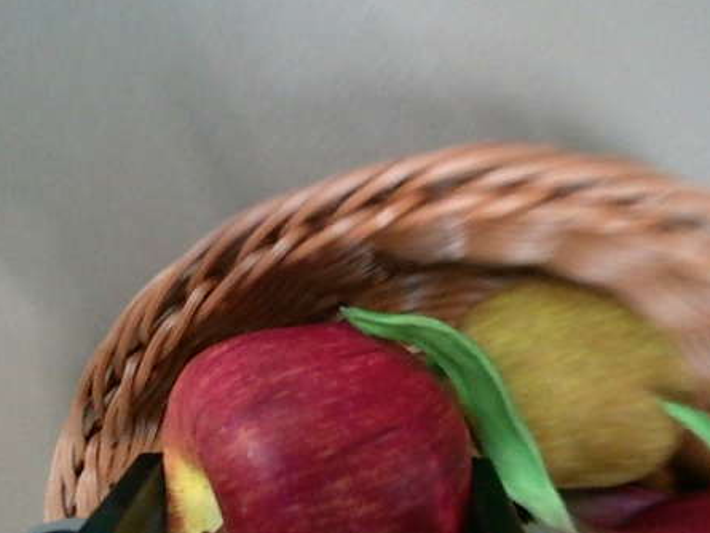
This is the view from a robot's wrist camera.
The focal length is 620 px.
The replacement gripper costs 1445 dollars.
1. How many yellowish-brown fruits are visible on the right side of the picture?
There is one yellowish-brown fruit visible on the right side.
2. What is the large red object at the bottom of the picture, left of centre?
It is an apple.
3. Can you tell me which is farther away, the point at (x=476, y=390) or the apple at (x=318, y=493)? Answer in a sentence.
The point at (x=476, y=390) is farther.
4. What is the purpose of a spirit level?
A spirit level is used to check whether a surface is perfectly horizontal or vertical.
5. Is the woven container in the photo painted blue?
No, it is brown.
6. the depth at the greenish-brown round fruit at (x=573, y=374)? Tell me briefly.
About 0.157 meters from the camera.
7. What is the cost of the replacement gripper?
The replacement gripper costs 1445 dollars.
